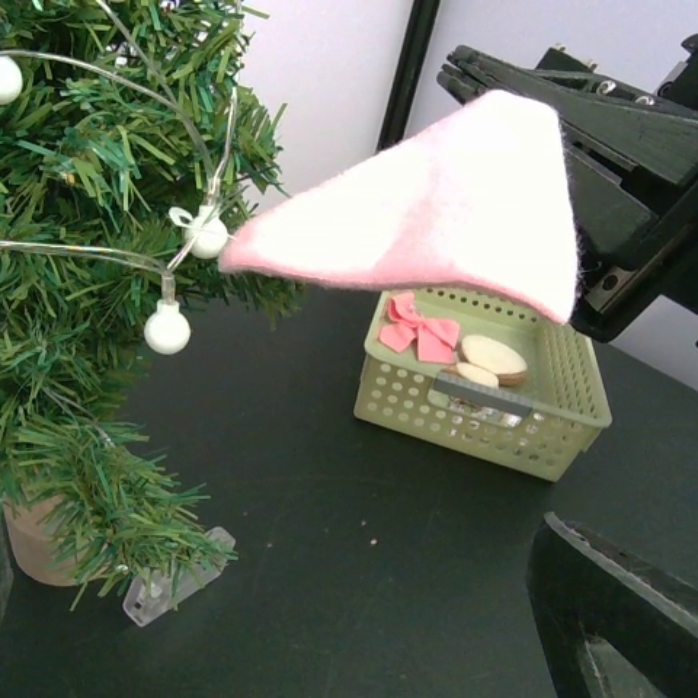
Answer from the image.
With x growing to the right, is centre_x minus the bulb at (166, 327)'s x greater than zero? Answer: yes
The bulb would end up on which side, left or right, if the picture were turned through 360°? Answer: left
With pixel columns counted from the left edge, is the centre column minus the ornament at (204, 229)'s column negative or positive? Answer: positive
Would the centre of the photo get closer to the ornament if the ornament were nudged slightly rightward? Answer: yes
